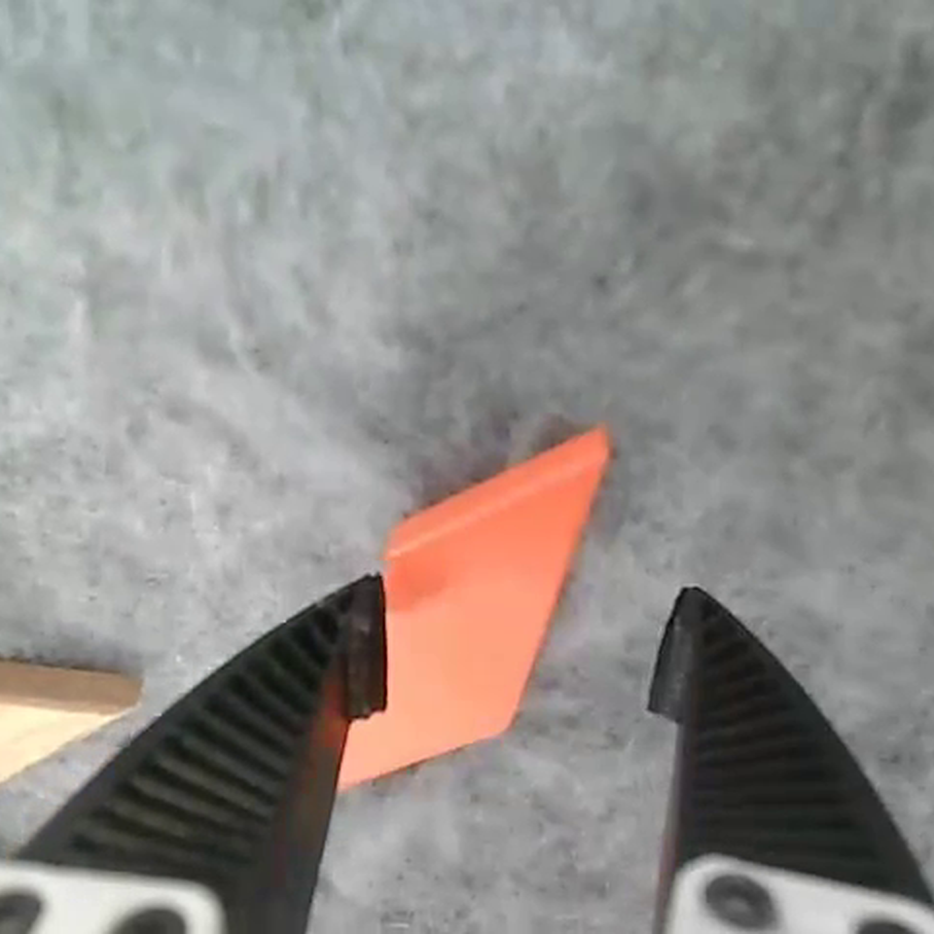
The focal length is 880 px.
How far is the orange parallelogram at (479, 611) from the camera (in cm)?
14.2
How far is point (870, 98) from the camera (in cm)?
11.5
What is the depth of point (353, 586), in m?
0.122
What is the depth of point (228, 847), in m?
0.081
